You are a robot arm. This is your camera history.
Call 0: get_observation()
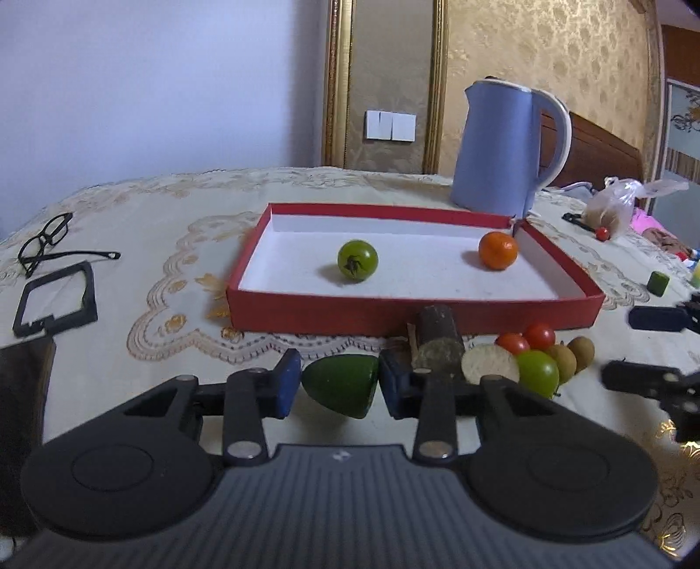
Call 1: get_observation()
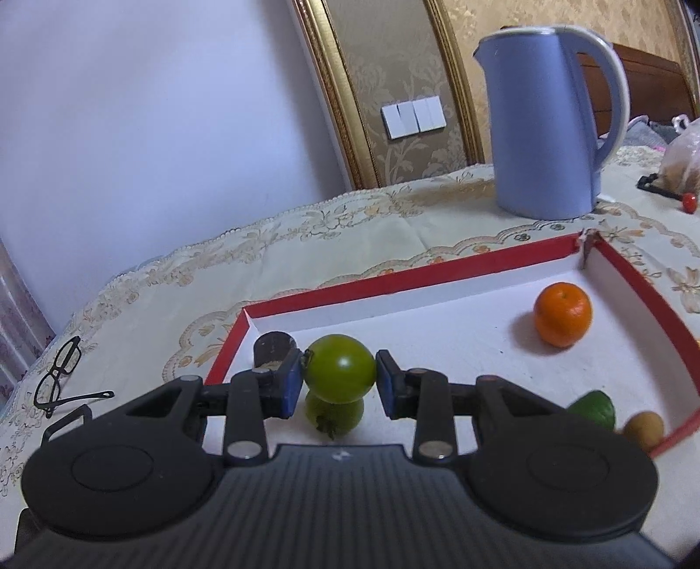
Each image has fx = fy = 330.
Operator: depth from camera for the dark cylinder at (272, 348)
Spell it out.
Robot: two hundred twenty millimetres
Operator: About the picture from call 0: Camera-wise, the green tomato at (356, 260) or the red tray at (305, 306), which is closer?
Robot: the red tray
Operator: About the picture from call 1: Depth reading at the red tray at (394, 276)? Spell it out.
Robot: two hundred fifty-nine millimetres
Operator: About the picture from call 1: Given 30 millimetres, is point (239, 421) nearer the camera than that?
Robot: no
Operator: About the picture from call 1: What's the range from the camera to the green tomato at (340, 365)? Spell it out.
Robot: one hundred twenty-nine millimetres
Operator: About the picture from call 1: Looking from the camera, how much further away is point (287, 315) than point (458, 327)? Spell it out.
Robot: fifty-one millimetres
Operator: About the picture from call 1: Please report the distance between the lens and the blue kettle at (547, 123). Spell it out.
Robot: two hundred seventy-seven millimetres
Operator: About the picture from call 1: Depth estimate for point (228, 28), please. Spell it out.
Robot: six hundred fifty-eight millimetres
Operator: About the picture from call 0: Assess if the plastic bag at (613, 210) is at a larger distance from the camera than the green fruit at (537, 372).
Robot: yes
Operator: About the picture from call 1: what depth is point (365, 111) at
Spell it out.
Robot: seven hundred fifty-six millimetres
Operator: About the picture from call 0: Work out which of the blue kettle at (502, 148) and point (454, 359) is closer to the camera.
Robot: point (454, 359)
